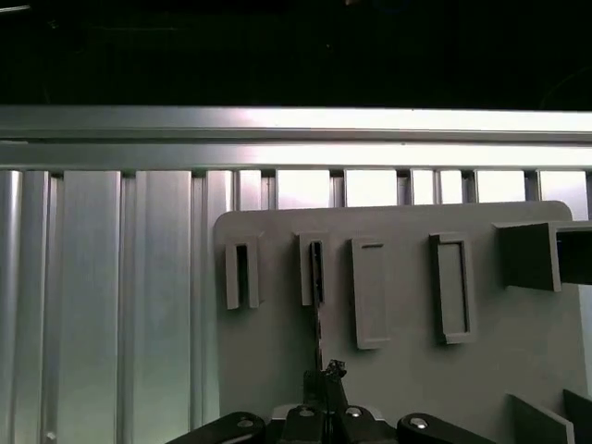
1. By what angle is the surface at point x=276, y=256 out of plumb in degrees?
89
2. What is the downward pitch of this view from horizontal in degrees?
85
